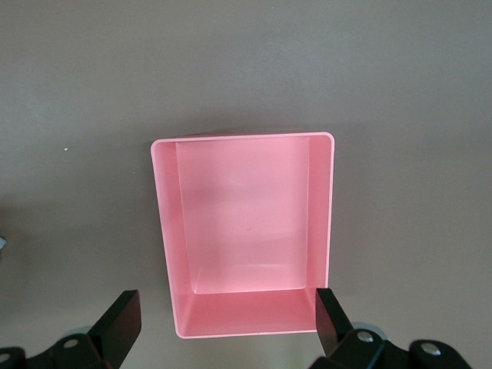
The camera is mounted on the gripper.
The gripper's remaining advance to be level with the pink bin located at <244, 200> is 35.2 cm.
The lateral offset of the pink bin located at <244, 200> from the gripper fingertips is 0.9 cm right.
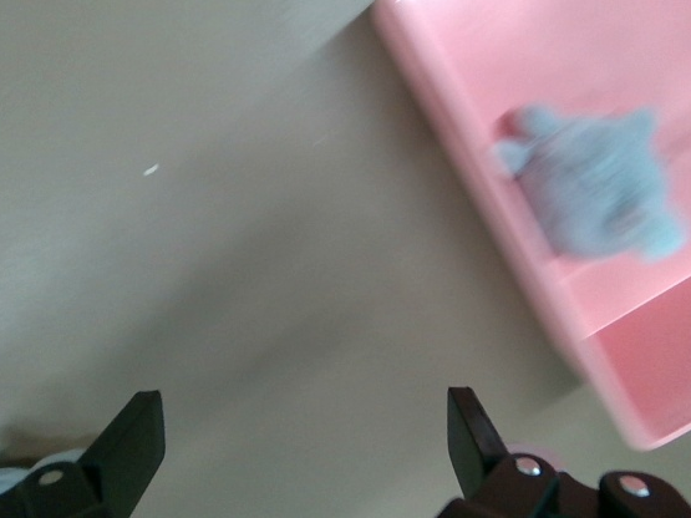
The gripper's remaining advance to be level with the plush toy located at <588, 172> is 16.6 cm.
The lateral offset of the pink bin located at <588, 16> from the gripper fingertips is 17.9 cm right.
